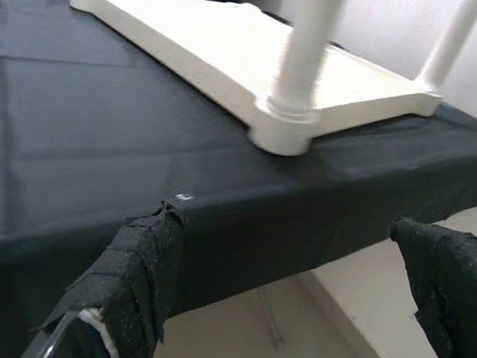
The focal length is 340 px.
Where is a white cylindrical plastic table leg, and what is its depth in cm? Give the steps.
Pixel: (439, 62)
Endpoints: (439, 37), (460, 48)
Apparent size = sqrt((460 - 439)^2 + (48 - 37)^2) = 24 px
Real size ≈ 3.3 cm
Distance = focal length * real size / apparent size = 340 * 3.3 / 24 = 46.8 cm
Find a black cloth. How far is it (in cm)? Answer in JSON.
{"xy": [106, 136], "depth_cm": 23.2}
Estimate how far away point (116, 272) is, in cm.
6.5
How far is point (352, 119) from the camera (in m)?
0.352
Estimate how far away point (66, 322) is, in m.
0.055
